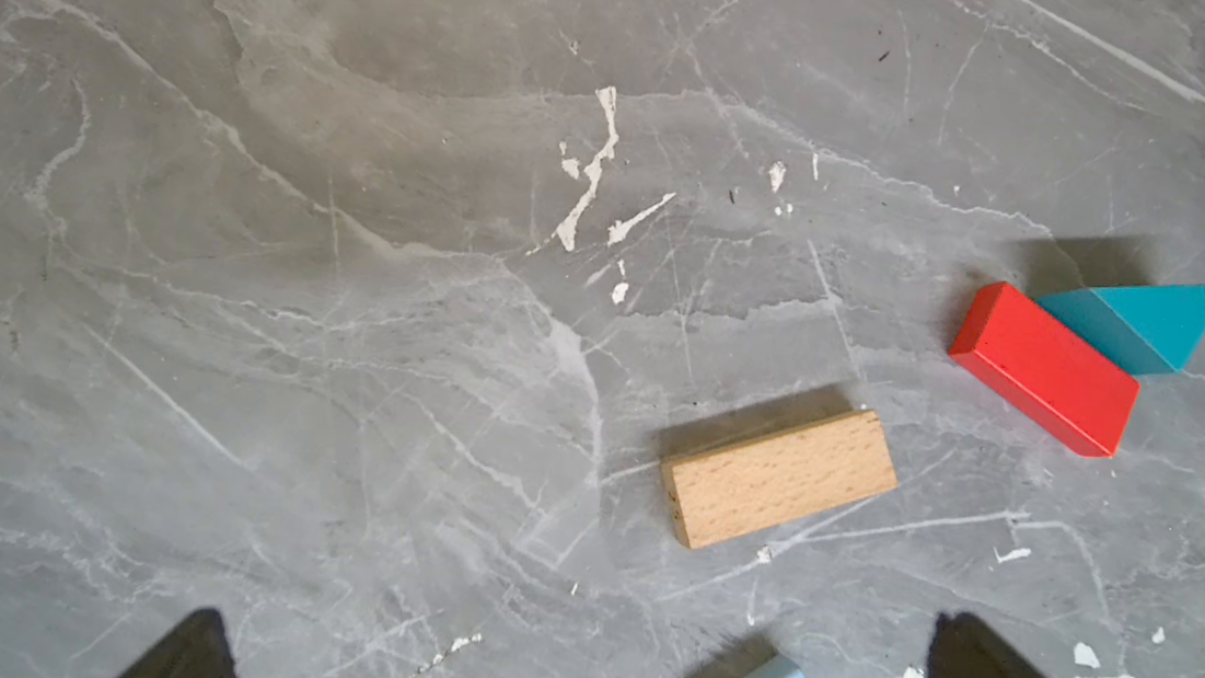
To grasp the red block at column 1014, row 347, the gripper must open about 33 millimeters.
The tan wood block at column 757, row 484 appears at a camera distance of 235 millimeters.
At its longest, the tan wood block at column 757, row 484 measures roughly 76 millimeters.
